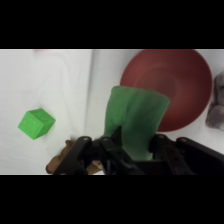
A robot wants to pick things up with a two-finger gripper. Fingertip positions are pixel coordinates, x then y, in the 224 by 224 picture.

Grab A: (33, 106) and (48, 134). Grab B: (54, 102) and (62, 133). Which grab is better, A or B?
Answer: A

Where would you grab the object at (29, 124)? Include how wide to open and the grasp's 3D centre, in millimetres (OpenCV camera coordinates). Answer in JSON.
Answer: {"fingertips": [[32, 109], [43, 137]], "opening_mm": 85, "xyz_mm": [-208, 29, 339]}

